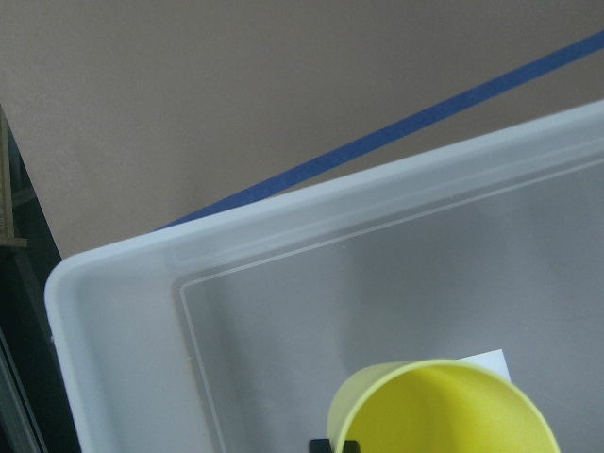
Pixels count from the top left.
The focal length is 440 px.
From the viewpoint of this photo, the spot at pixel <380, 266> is 25.4 centimeters away.
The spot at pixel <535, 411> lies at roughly 18.1 centimeters from the camera.
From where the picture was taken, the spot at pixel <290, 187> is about 26.4 centimeters away.
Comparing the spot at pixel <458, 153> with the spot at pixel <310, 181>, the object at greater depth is the spot at pixel <310, 181>.
